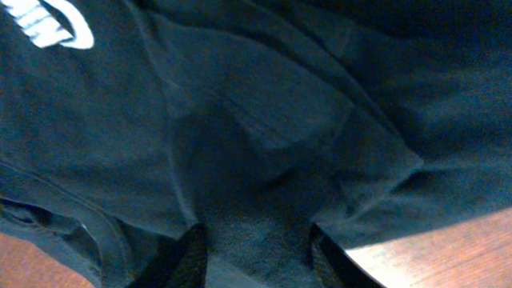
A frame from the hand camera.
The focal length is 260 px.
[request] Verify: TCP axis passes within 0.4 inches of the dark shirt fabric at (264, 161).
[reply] No.
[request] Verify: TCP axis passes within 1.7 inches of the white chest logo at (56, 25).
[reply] No.
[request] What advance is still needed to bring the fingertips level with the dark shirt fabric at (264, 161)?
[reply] 0.021 metres.
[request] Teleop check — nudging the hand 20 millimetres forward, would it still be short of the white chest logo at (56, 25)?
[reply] Yes.
